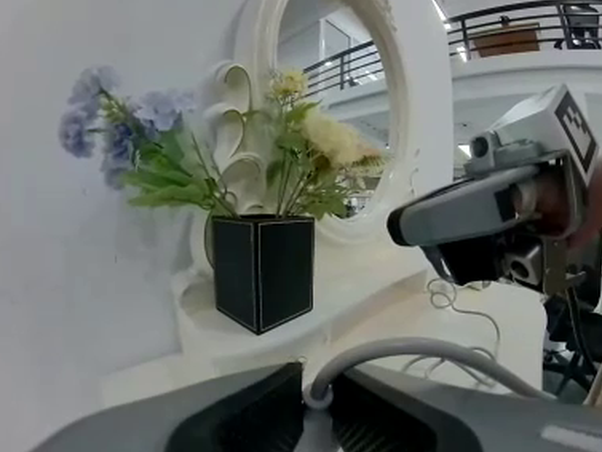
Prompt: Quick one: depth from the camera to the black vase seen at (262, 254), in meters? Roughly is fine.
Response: The range from the camera to the black vase seen at (262, 254) is 0.23 meters.

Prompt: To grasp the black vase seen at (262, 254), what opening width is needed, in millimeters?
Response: The width across the black vase seen at (262, 254) works out to 115 millimeters.

